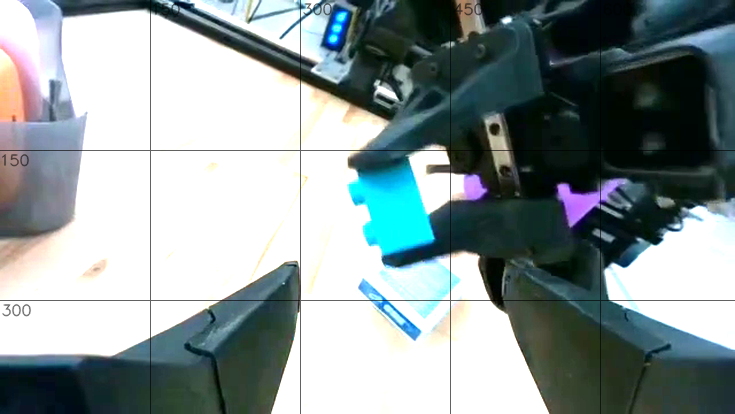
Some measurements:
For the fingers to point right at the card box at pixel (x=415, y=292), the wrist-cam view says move down.
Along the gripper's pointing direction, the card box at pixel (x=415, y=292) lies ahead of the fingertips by sixteen centimetres.
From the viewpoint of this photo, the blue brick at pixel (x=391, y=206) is twelve centimetres away.
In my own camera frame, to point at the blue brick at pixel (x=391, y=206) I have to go up.
